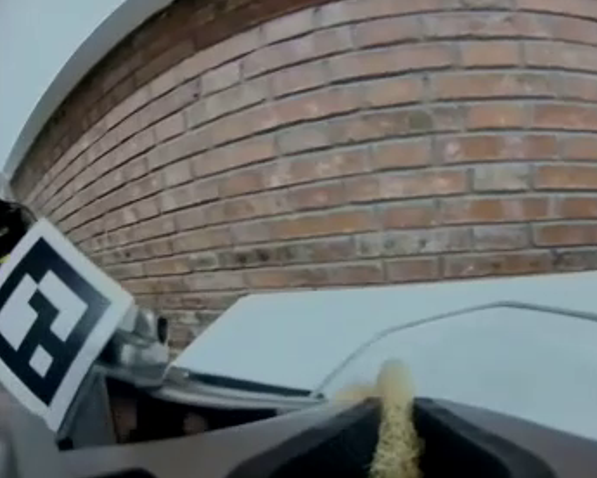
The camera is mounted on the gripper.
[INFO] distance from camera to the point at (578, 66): 25.0 cm.
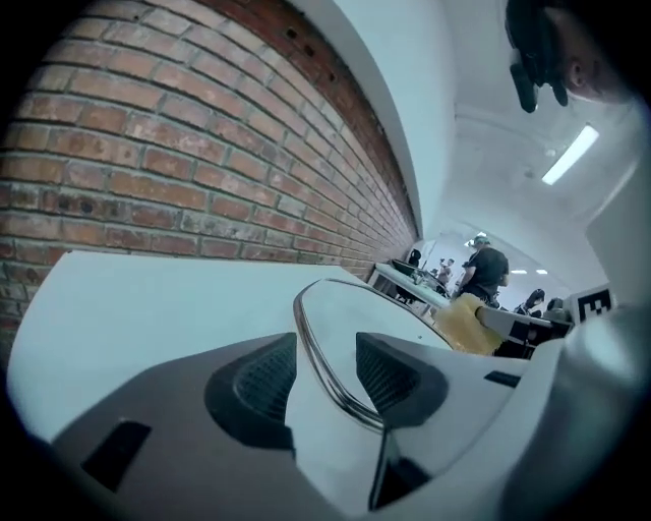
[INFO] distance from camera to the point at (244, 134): 28.3 cm.
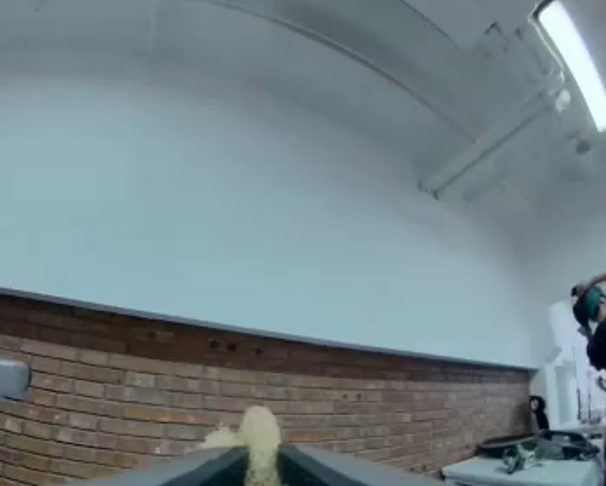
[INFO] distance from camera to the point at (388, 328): 124.2 cm.
